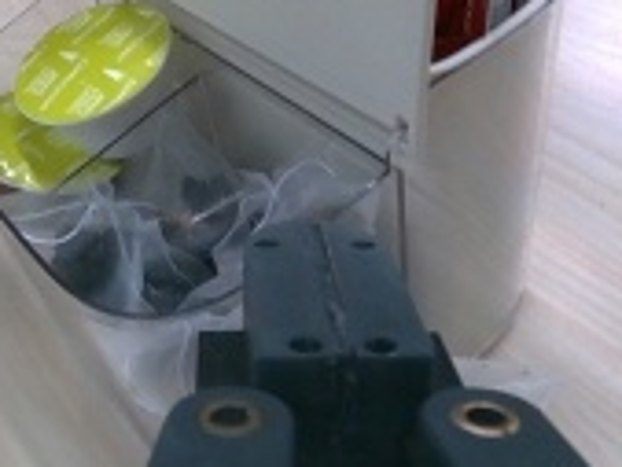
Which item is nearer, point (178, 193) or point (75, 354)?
point (178, 193)

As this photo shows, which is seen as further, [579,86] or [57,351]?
[579,86]

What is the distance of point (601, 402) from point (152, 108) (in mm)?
174

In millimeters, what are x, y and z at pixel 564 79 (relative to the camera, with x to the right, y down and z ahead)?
(118, -72, 387)

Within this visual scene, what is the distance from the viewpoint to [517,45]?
0.19 m

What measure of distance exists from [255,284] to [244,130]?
0.15 metres

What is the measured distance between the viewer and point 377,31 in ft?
0.57

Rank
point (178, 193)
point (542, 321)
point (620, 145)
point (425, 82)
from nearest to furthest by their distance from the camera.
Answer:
point (425, 82) < point (178, 193) < point (542, 321) < point (620, 145)

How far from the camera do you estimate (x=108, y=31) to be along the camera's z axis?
249 millimetres

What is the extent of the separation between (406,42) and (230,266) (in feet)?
0.26

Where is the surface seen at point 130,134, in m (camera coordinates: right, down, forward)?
(-0.055, -0.030, 0.241)

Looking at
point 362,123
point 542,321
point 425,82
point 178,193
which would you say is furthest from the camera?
point 542,321

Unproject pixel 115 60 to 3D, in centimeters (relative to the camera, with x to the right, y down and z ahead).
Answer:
(-6.0, -5.3, 23.9)

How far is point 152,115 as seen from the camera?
0.794ft

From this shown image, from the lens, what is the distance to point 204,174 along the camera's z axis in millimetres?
257

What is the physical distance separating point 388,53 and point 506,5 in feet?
0.14

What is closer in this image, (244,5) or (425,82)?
(425,82)

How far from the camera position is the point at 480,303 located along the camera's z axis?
258 millimetres

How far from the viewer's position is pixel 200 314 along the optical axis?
8.15 inches

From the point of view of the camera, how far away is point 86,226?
22.3cm

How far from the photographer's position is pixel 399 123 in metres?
0.18

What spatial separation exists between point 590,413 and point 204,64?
0.17 metres

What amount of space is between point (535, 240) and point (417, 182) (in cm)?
14.1
